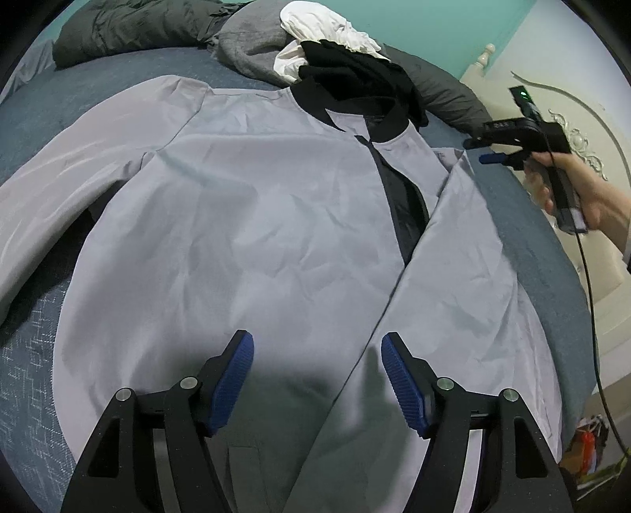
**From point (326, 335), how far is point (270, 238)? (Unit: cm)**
~7.0 cm

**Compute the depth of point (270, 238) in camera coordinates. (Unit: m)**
~0.156 m

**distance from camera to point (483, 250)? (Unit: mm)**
~271 mm

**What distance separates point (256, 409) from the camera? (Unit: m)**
~0.108 m

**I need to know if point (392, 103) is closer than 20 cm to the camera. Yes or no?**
no

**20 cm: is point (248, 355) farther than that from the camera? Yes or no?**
no

